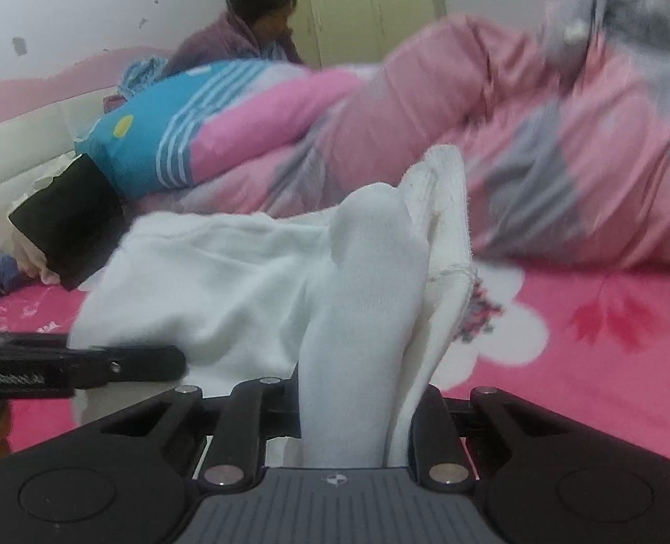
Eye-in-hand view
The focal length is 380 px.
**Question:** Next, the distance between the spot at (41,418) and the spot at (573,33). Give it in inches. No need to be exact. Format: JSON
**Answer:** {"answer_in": 33}

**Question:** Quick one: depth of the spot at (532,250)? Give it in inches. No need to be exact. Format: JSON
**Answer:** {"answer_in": 17}

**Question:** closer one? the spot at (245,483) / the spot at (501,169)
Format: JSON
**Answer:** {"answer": "spot at (245,483)"}

